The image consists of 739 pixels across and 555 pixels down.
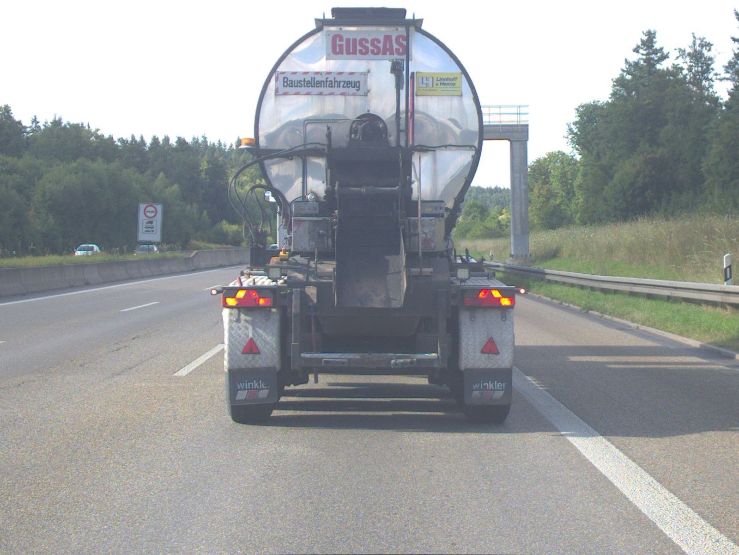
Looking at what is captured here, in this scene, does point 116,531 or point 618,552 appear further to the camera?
point 116,531

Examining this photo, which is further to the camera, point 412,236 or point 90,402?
point 90,402

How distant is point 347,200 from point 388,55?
1312mm

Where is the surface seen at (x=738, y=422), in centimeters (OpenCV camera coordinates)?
(327, 128, 1398)

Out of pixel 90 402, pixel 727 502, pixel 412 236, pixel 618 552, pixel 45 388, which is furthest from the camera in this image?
pixel 45 388

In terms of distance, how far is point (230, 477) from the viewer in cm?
1041

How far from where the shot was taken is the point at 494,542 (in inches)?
325

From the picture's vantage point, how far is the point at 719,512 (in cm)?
919

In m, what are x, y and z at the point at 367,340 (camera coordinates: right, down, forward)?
(-0.01, 0.51, 13.03)

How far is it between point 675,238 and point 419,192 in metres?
41.0

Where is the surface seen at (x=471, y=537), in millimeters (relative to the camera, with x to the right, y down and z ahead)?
(541, 1365, 8381)

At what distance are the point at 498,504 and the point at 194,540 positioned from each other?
2.03 m

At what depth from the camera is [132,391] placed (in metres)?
16.6

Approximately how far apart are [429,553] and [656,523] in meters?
1.56

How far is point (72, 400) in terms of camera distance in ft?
51.4

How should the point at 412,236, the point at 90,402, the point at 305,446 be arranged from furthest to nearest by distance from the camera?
the point at 90,402
the point at 412,236
the point at 305,446

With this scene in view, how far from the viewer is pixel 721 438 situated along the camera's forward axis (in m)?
12.8

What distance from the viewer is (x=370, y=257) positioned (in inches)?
528

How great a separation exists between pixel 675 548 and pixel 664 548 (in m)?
0.08

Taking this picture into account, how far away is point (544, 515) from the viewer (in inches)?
358

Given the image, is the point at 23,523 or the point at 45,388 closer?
the point at 23,523

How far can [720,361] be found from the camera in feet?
69.9

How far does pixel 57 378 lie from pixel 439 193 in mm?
6308
